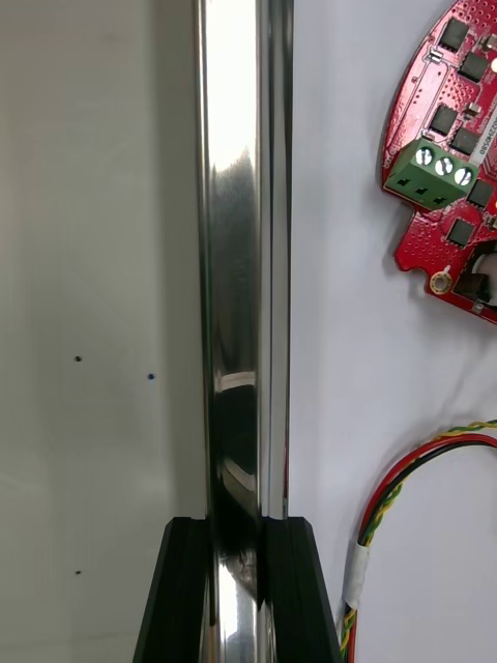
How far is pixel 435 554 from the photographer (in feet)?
0.498

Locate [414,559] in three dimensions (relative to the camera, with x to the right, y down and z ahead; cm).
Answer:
(6.5, 8.5, 15.1)

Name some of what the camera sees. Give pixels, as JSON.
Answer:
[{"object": "shiny metal tray", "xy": [233, 259]}]

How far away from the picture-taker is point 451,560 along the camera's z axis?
15.4 cm

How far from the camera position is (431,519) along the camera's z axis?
148 mm

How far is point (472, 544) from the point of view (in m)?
0.153

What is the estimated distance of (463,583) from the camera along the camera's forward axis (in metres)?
0.157

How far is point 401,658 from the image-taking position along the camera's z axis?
161mm

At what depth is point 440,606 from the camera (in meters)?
0.158

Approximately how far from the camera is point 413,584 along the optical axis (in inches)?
6.05
